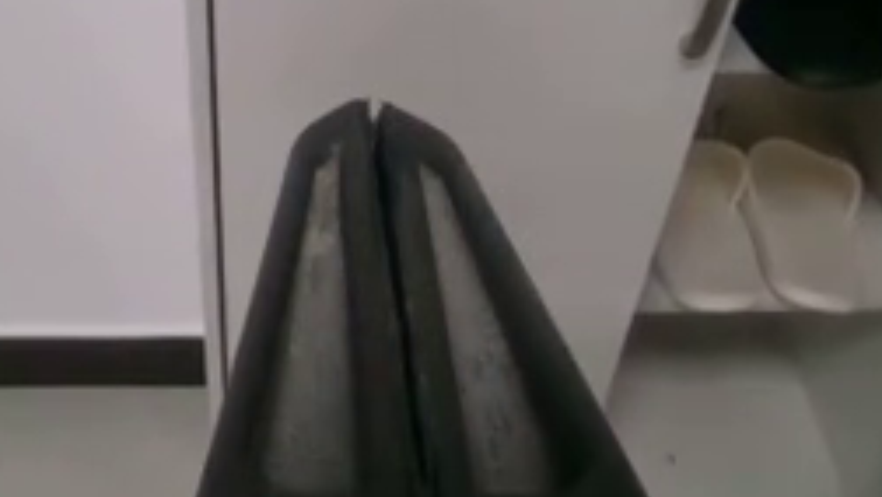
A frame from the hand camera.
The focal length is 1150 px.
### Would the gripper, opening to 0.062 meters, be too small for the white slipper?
yes

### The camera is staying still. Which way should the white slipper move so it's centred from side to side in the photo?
left

